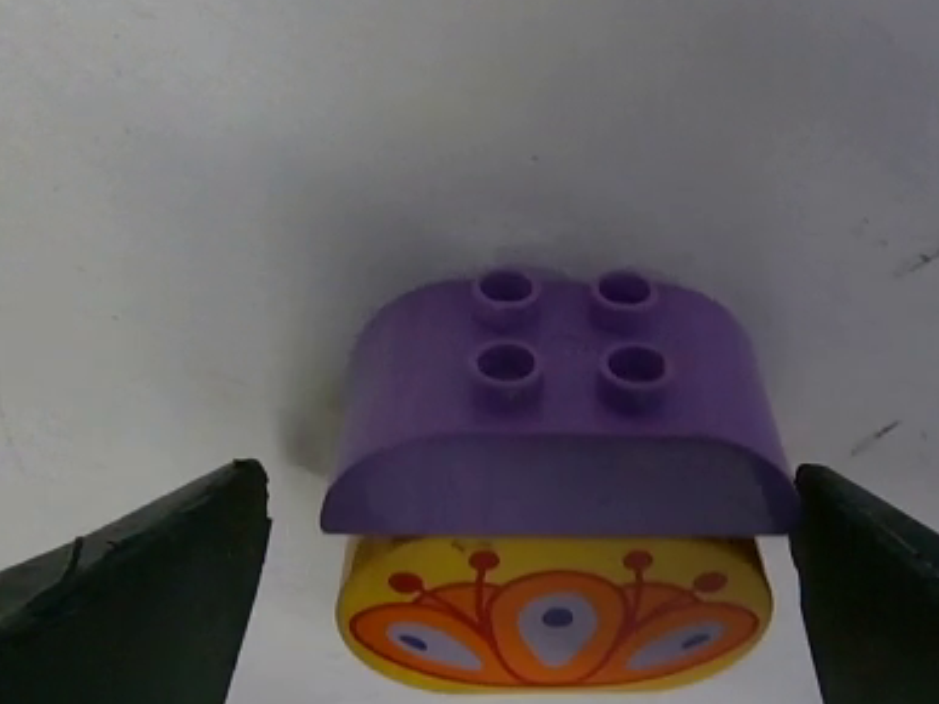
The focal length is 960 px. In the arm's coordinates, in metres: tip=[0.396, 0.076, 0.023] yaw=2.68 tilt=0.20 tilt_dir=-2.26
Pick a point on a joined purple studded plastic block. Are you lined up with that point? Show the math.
Joined purple studded plastic block: pixel (525, 404)
Where the gripper would land: (524, 482)
Error right in the picture: about 0.001 m
Error up in the picture: about 0.030 m
Picture right, in the arm's axes = (cos(yaw), sin(yaw)) = (cos(2.68), sin(2.68)) = (-0.895, 0.445)
Picture up, in the arm's axes = (-sin(yaw), cos(yaw)) = (-0.445, -0.895)
Move = error right * picture right + error up * picture up = 0.001 * (-0.895, 0.445) + 0.030 * (-0.445, -0.895) = (-0.014, -0.026) m
Target = tip + move = (0.396, 0.076) + (-0.014, -0.026) = (0.382, 0.050) m
Length of the move = sqrt((-0.014)^2 + (-0.026)^2) = 0.030 m
Lined up (within 0.02 m)? 0.030 >= 0.02, so no
